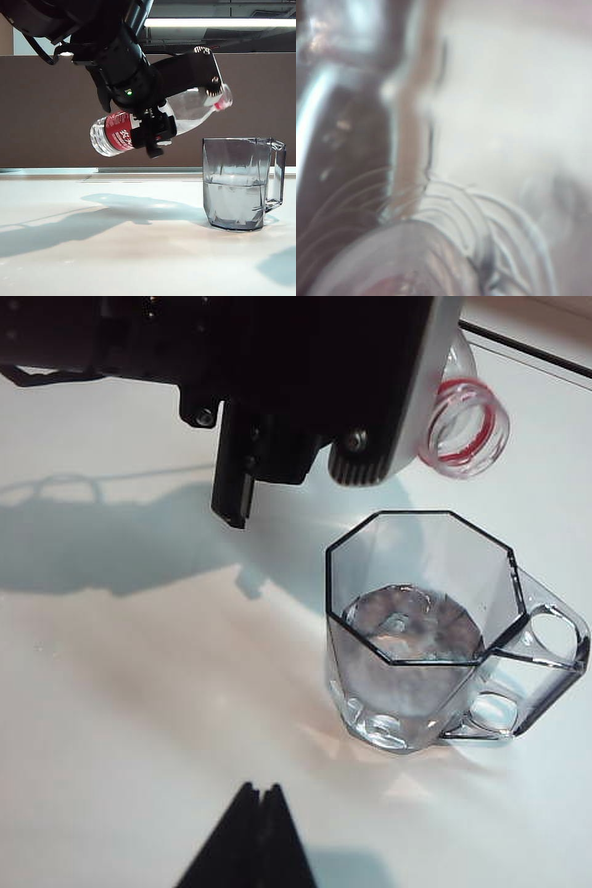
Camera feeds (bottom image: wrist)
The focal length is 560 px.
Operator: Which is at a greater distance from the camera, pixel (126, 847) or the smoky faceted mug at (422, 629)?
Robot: The smoky faceted mug at (422, 629) sits farther back.
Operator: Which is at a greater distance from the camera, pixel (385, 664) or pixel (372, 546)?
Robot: Pixel (372, 546) sits farther back.
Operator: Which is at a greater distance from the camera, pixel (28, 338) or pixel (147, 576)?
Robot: Pixel (147, 576) sits farther back.
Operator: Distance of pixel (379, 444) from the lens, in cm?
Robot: Approximately 17.2 centimetres.
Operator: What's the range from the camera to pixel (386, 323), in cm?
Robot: 15.6 centimetres, roughly.
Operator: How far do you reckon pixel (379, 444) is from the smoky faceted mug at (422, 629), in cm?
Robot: Somewhere around 14.9 centimetres.
